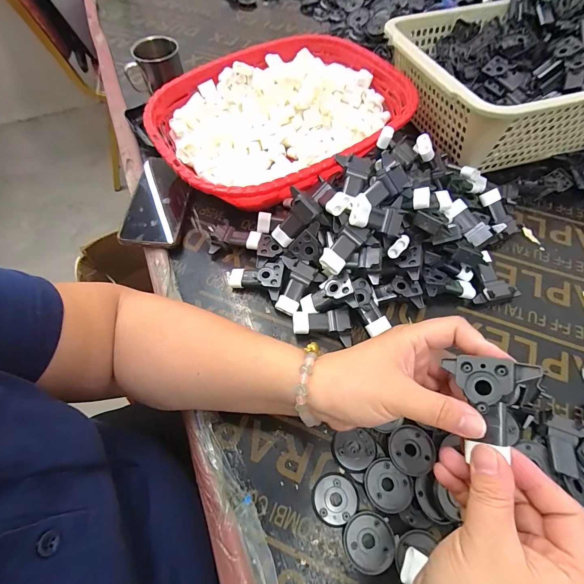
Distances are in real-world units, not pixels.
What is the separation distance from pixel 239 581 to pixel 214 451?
0.342 feet

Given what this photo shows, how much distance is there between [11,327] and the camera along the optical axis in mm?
231

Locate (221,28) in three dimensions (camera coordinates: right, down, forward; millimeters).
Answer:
(-156, -576, 729)

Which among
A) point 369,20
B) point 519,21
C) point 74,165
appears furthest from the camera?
point 74,165

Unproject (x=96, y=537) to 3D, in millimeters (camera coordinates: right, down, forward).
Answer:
(-124, 156, 198)

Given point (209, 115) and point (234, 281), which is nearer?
point (234, 281)

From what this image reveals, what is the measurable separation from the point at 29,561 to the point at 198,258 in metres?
0.325

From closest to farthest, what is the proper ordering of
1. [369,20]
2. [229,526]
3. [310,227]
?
[229,526], [310,227], [369,20]

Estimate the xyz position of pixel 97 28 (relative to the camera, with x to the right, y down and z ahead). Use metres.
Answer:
(-0.416, -0.561, 0.710)

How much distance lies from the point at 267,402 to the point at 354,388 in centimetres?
8.2

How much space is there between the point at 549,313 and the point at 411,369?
268 millimetres

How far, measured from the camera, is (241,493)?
11.58 inches

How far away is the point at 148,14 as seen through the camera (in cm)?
75.6

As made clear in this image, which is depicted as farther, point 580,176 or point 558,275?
point 580,176

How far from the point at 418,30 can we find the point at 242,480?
2.221 ft

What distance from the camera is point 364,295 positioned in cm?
36.6

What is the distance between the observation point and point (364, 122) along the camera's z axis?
1.657 feet

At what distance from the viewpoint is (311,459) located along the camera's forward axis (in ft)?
1.014

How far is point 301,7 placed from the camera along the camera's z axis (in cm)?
77.3

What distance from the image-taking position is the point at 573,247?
428 mm

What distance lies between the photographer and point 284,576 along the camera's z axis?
26.4cm

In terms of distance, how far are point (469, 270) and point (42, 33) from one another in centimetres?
143.7
